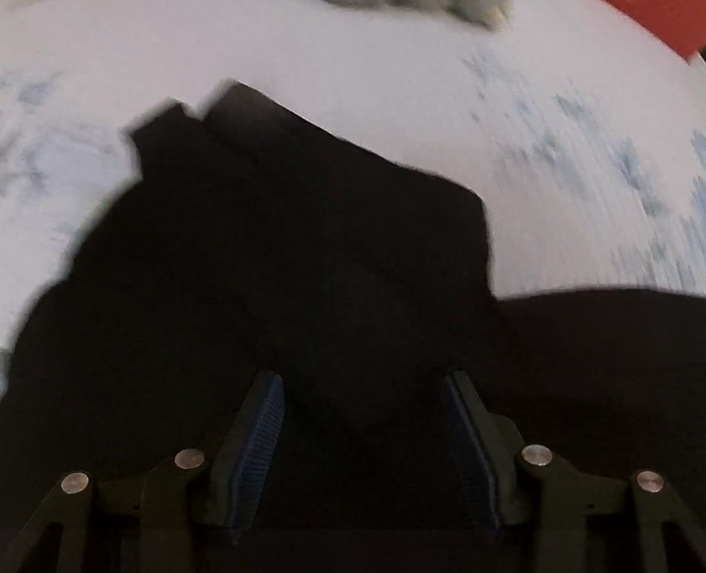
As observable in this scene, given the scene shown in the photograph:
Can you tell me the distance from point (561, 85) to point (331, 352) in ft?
0.781

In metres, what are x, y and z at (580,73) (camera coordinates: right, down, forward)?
(0.171, -0.160, 0.238)

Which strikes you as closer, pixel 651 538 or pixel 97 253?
pixel 651 538

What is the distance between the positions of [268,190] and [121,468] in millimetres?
130

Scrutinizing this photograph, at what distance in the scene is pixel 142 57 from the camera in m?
0.209

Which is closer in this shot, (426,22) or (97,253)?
(97,253)

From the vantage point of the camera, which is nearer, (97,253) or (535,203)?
(97,253)

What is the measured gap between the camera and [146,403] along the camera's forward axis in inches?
5.34

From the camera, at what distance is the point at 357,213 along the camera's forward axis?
0.167 meters

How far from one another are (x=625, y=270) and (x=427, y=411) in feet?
0.454

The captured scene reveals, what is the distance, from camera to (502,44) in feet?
0.778

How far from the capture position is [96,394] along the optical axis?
0.134 meters

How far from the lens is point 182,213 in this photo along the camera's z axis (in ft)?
0.537

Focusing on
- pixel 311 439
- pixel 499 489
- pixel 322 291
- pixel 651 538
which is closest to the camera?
pixel 651 538

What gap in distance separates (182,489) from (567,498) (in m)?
0.074

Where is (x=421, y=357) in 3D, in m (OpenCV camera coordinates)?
(0.025, 0.026, 0.146)

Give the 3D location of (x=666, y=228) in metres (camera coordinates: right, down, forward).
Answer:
(0.197, -0.035, 0.196)

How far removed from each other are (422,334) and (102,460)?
136mm

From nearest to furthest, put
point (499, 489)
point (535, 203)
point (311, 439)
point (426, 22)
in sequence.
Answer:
1. point (499, 489)
2. point (311, 439)
3. point (535, 203)
4. point (426, 22)

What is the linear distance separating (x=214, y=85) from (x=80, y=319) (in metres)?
0.146

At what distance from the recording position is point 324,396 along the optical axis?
0.139 m

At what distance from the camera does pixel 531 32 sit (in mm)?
249

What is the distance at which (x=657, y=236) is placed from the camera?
7.57 inches
